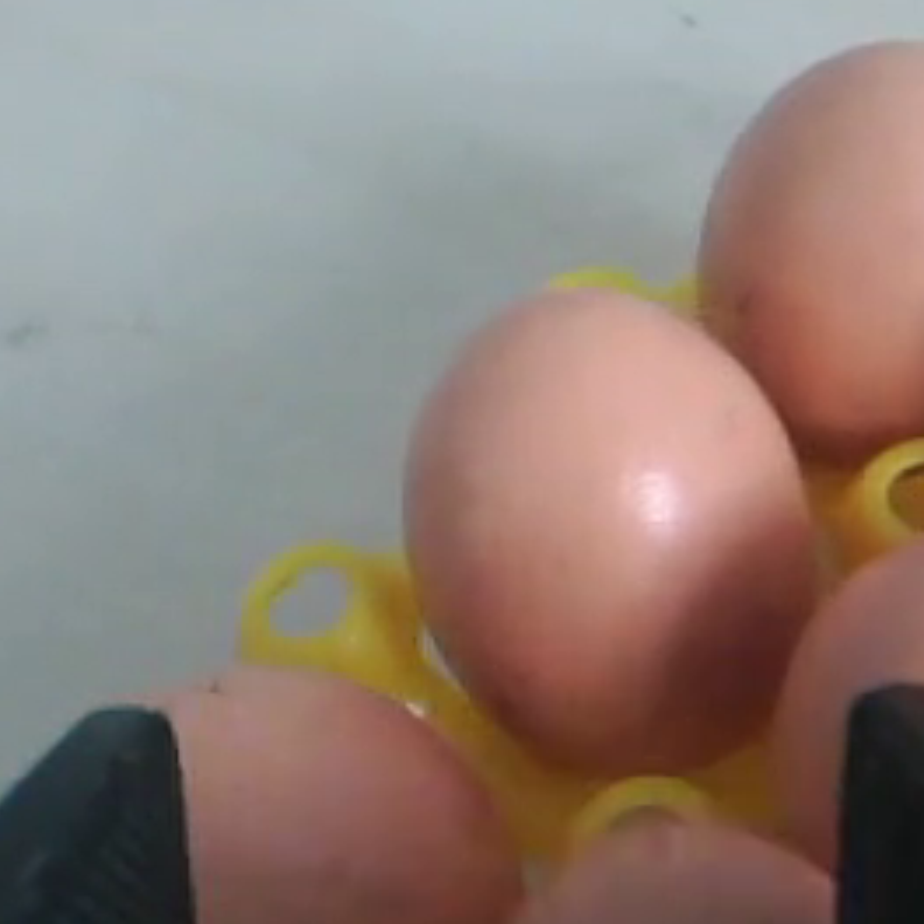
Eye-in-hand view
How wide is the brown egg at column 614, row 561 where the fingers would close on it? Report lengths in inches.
1.6 in

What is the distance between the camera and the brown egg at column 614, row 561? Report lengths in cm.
16.3 cm

